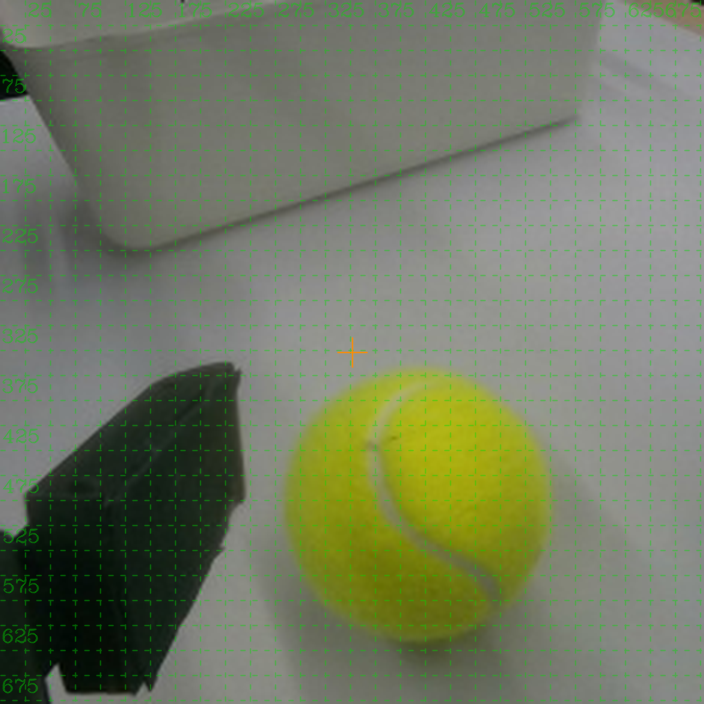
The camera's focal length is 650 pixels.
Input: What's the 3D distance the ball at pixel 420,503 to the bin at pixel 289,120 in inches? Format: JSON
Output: {"estimate_in": 8.1}
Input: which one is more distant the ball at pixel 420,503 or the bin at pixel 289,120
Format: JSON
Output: {"estimate": "bin"}
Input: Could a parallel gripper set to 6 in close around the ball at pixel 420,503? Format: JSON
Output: {"estimate": true}
